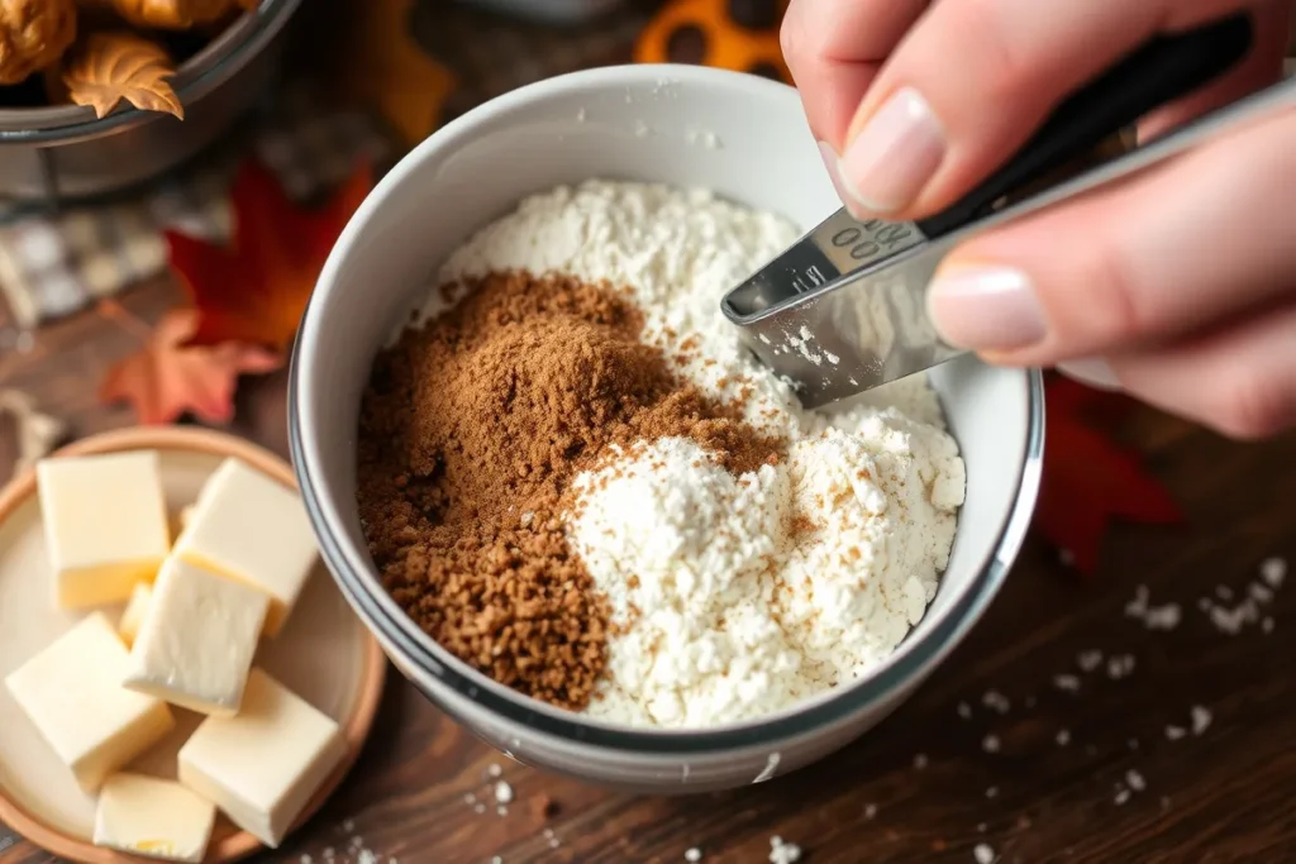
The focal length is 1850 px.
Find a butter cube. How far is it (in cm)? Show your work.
Location: (263, 758)
Opposite edges: (214, 801), (318, 710)
Size in pixels = √((318 - 214)² + (801 - 710)²) = 138 px
True size ≈ 2.6 cm
Depth = focal length · true size / size in pixels = 1850 · 2.6 / 138 = 34.9 cm
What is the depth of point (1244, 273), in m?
0.279
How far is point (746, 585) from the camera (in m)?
0.317
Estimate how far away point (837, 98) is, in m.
0.318
